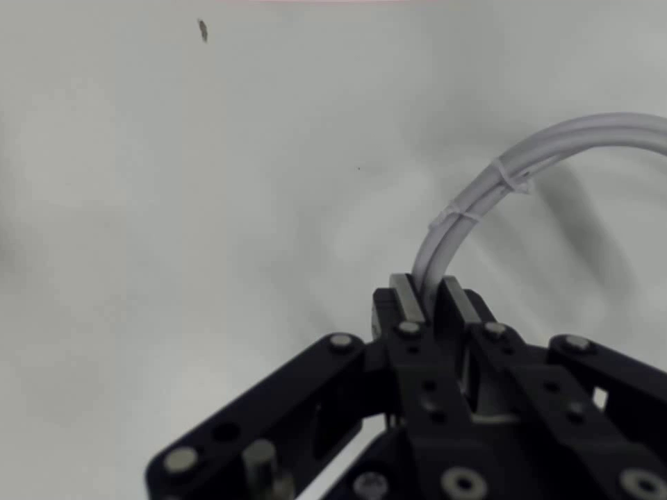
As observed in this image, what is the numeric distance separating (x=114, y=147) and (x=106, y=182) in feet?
0.054

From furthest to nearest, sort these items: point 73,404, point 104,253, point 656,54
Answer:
point 73,404, point 104,253, point 656,54

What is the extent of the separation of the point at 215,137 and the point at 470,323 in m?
0.126

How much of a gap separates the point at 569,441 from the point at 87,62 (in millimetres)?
203

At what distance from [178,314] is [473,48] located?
17.3cm

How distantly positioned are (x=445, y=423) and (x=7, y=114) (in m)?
0.209

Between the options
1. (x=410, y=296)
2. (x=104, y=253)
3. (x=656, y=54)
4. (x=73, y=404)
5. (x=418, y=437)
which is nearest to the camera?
(x=418, y=437)

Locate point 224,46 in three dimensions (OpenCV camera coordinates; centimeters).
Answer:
(-4.2, -7.9, 18.4)

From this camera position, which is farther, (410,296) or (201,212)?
(201,212)

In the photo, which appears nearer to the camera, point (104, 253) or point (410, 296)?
point (410, 296)

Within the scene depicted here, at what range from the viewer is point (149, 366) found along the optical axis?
239 millimetres

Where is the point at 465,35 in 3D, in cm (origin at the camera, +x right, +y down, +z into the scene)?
(5.0, -8.1, 17.9)

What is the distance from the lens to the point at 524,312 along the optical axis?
8.69 inches

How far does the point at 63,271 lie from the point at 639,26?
26.0cm

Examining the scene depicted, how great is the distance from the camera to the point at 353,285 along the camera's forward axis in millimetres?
219

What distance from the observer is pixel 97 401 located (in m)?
0.248

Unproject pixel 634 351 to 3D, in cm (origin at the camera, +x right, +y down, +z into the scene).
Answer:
(14.2, 4.8, 22.6)

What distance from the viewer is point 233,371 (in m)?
0.239

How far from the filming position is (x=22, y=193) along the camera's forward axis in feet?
0.682

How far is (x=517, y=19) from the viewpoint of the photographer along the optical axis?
176mm

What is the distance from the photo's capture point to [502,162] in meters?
0.154

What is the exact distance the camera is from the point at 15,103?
0.194 meters

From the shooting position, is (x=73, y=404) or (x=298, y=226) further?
(x=73, y=404)
